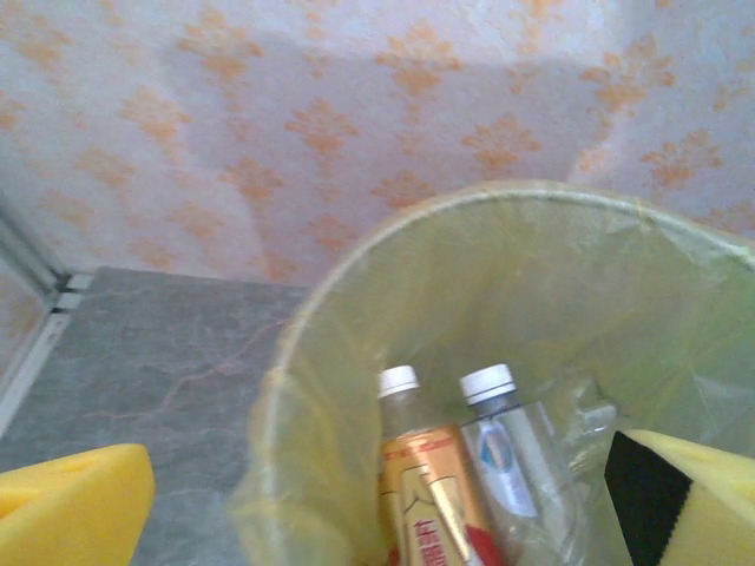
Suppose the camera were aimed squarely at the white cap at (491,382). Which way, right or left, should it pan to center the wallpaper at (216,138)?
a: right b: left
b
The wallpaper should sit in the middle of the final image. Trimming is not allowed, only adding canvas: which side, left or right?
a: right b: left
b
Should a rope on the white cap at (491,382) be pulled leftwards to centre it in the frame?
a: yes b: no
a
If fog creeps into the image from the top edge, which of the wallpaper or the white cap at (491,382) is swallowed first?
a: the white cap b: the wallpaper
b
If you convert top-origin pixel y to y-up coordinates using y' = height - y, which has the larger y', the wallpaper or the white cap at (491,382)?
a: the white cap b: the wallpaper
b
